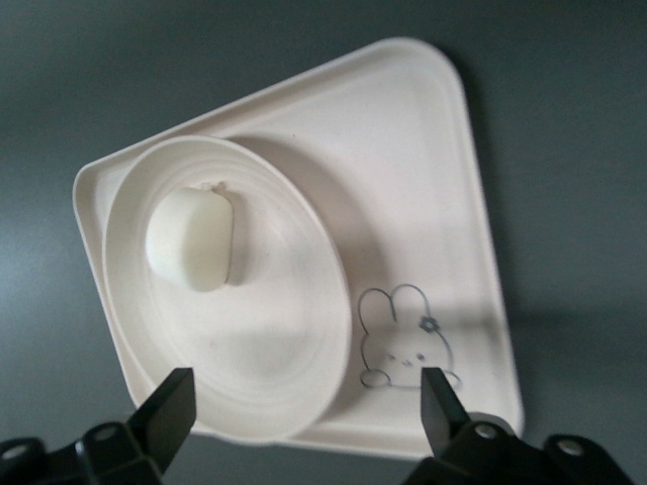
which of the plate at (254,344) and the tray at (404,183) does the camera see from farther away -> The plate lies farther out.
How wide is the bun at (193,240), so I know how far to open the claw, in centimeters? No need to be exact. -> About 5 cm, judging by the image.
